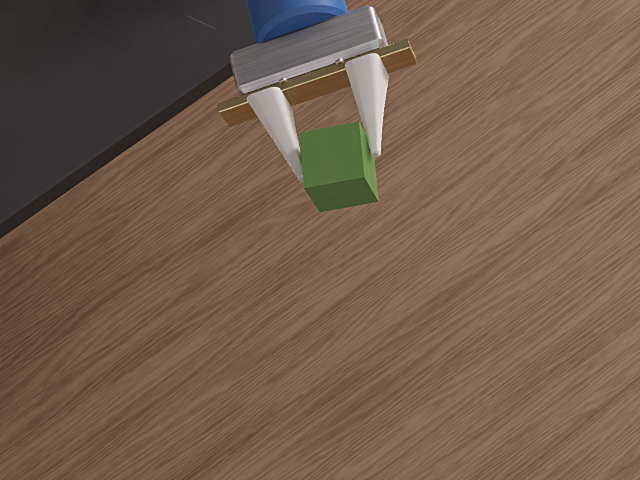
> Please tell me the depth of the block located at (x=338, y=167) as seen from the camera.
approximately 971 mm
> Please tell me the depth of the surface at (x=274, y=66) as seen from the camera.
approximately 1009 mm
> Please tell me the depth of the surface at (x=315, y=195) as seen from the camera.
approximately 982 mm
